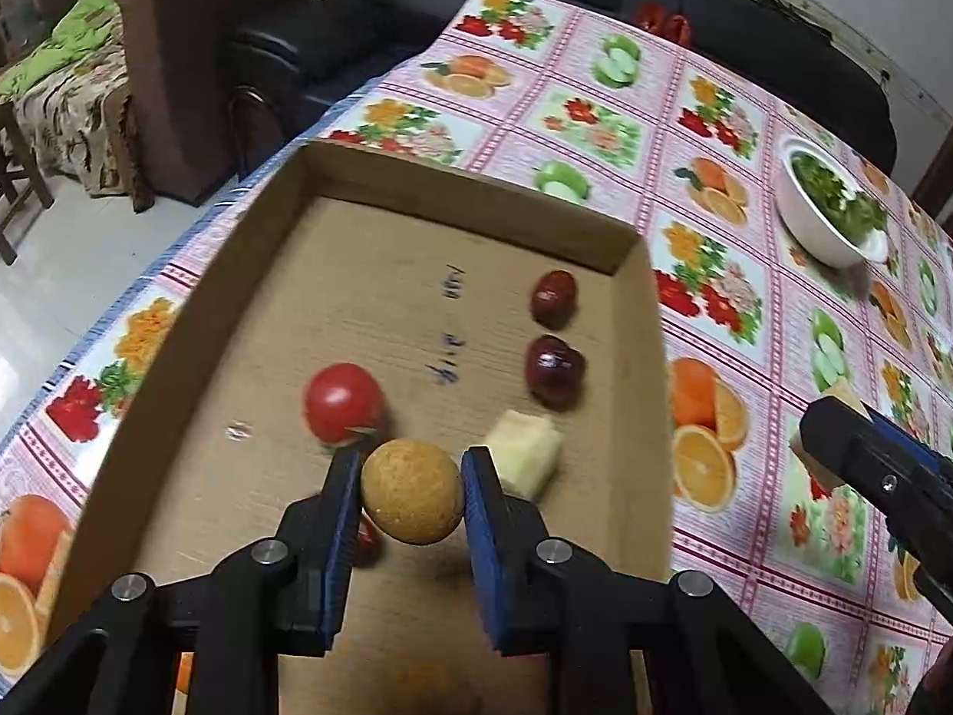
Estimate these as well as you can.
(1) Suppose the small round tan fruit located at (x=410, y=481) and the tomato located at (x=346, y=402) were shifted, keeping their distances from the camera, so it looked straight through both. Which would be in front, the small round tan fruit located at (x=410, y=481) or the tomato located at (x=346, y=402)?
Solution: The small round tan fruit.
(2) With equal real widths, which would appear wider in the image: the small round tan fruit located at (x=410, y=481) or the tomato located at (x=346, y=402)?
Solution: The small round tan fruit.
